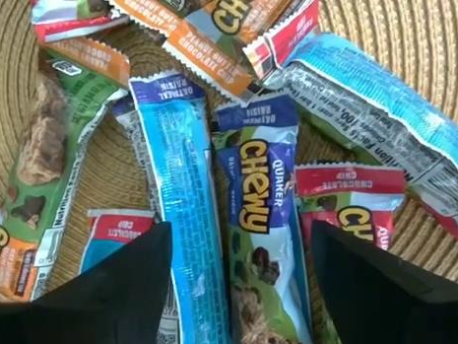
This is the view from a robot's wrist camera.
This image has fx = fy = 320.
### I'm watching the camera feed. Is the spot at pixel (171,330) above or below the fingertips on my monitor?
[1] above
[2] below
2

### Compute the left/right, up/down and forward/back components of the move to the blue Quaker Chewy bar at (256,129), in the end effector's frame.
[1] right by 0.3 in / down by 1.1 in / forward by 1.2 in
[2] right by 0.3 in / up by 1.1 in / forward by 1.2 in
2

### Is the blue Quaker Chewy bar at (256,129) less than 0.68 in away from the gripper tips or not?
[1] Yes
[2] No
2

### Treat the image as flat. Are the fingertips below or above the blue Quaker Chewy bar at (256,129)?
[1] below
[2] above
1

